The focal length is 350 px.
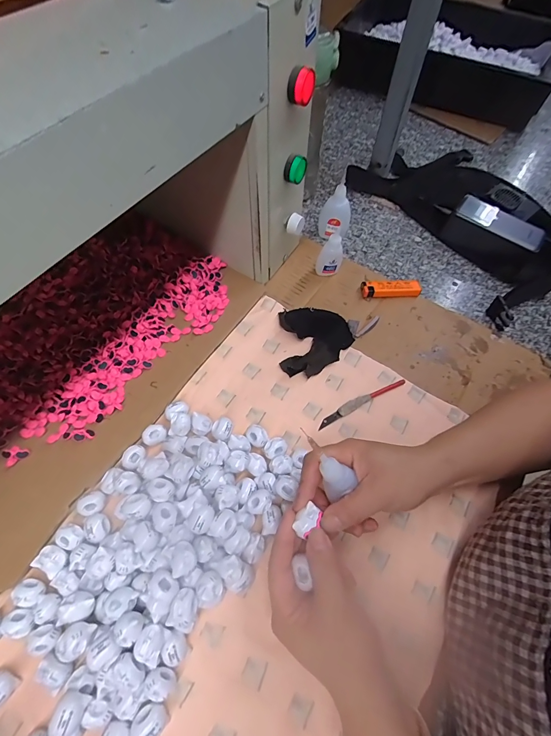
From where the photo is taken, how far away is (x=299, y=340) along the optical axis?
0.44 m

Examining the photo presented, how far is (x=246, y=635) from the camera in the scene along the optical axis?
29.8 cm

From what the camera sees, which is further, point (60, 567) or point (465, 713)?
point (60, 567)

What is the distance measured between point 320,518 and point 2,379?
36.2 cm

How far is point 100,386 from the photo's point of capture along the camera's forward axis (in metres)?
0.38

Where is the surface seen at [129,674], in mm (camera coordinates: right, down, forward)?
(-108, 226, 258)

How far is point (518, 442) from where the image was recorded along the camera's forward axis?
31.7cm

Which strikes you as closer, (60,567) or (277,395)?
(60,567)

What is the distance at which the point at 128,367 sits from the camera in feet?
1.30

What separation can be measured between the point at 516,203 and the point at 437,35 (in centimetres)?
39.8

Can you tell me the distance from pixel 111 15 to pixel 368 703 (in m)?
0.50

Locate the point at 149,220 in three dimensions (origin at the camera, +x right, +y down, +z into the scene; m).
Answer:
(-0.174, -0.204, 0.483)

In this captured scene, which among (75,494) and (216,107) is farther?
(75,494)

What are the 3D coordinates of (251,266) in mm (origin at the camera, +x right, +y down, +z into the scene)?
(-31, -130, 450)

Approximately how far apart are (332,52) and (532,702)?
612 mm

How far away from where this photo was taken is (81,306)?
1.384 feet

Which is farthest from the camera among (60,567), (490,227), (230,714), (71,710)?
(490,227)

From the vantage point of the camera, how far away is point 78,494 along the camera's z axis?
1.104 feet

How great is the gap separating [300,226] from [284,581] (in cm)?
37.7

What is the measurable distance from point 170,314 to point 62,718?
1.201 feet

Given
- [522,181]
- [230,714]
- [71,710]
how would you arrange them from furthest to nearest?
[522,181] → [230,714] → [71,710]

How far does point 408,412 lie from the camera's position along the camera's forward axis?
403mm

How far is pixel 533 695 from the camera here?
211mm
